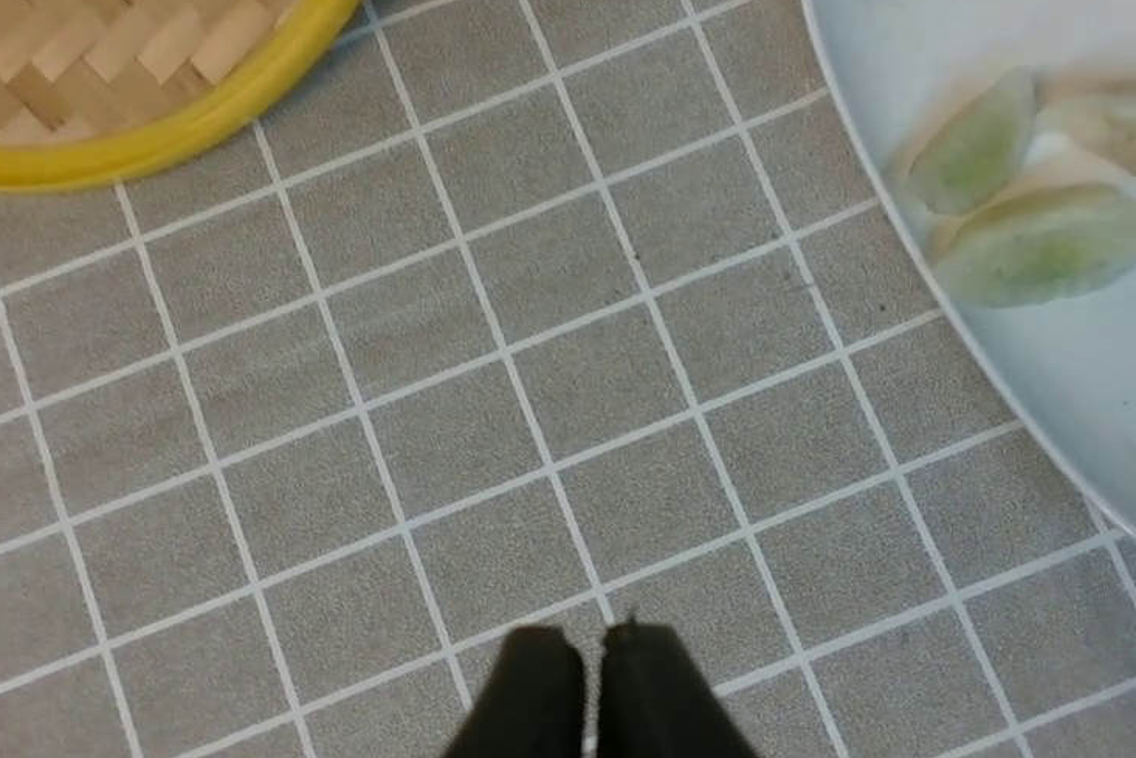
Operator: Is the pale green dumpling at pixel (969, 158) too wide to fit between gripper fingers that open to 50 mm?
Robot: no
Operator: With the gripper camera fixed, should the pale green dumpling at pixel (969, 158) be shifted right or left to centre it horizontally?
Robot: left
